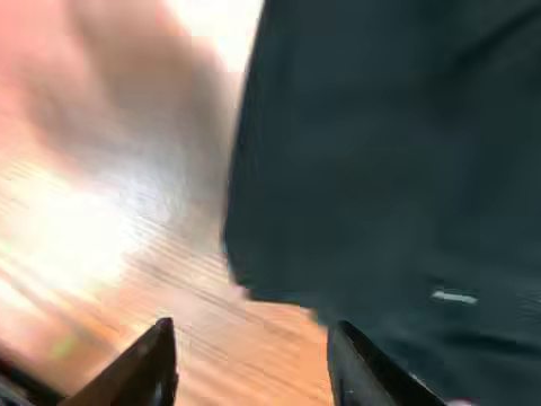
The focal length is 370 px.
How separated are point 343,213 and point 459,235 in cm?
6.1

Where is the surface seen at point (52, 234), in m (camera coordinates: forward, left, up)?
(0.294, 0.179, -0.025)

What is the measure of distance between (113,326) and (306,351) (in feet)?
0.546

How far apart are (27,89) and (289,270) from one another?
0.226 m

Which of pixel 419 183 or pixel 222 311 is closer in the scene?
pixel 419 183

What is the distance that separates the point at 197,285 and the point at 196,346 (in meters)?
0.055

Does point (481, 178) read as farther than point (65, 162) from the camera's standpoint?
No

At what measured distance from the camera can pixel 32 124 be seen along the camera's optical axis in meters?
0.265

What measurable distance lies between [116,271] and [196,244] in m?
0.081

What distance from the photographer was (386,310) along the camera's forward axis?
219 millimetres

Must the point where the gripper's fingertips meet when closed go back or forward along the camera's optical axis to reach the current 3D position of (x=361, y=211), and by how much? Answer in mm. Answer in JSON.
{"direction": "forward", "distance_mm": 111}

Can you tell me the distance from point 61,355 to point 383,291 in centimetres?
30.8

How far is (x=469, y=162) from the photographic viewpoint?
18.2 cm

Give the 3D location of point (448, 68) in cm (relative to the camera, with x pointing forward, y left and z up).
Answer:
(17.3, -8.3, 6.3)

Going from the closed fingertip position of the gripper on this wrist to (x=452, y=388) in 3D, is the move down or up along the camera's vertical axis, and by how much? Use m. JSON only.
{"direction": "down", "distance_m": 0.077}

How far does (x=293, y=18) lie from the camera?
188mm

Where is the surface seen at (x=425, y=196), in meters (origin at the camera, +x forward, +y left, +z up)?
(0.193, -0.081, 0.003)

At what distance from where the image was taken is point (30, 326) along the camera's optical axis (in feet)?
1.122

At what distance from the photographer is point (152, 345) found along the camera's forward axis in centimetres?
7.4

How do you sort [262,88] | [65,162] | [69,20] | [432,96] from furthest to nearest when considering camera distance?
1. [65,162]
2. [69,20]
3. [262,88]
4. [432,96]

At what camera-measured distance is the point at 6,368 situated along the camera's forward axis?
371mm

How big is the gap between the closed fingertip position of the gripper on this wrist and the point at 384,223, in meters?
0.129

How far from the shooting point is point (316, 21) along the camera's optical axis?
18.4 centimetres

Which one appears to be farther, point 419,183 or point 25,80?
point 25,80

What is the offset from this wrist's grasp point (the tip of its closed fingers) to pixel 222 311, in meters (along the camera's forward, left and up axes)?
(0.168, 0.032, -0.044)

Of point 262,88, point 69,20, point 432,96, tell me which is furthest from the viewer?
point 69,20

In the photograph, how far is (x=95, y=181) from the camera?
26.3 centimetres
